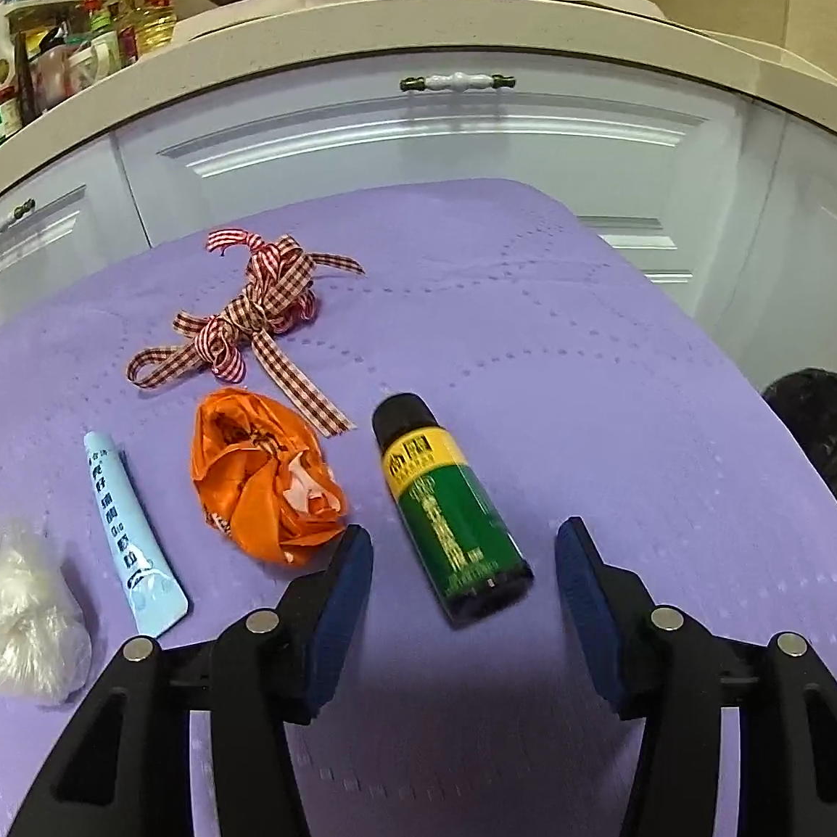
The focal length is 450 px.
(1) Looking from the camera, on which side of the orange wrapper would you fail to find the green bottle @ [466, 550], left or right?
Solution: left
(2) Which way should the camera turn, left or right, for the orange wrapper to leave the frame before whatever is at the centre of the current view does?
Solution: right
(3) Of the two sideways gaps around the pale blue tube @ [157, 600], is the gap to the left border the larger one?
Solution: no
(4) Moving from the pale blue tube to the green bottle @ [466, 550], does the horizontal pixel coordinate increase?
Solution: yes
